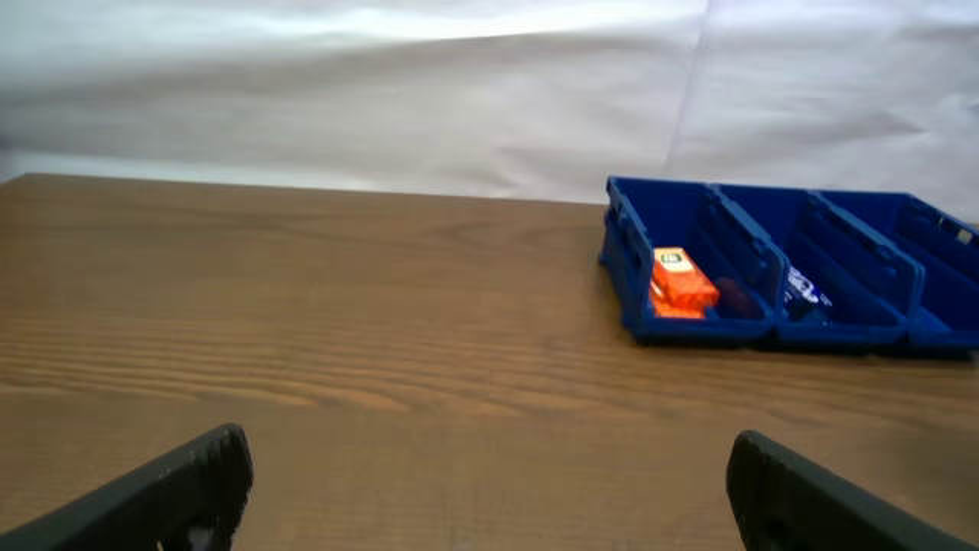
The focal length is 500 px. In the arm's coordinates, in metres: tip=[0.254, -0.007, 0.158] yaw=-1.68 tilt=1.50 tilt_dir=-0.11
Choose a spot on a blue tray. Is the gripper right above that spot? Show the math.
Blue tray: at (620, 260)
Going straight down, the gripper lands: below the image
Offset right in the image ≈ 0.110 m
Offset up in the image ≈ 0.318 m
Image right, in the arm's axes = (cos(yaw), sin(yaw)) = (cos(-1.68), sin(-1.68)) = (-0.109, -0.994)
Image up, in the arm's axes = (-sin(yaw), cos(yaw)) = (0.994, -0.109)
Move = offset right * image right + offset up * image up = 0.110 * (-0.109, -0.994) + 0.318 * (0.994, -0.109) = (0.304, -0.144) m
Target = tip + move = (0.254, -0.007) + (0.304, -0.144) = (0.558, -0.151) m
Distance to move = sqrt(0.304^2 + (-0.144)^2) = 0.336 m
Lined up (within 0.02 m)? 0.336 >= 0.02, so no
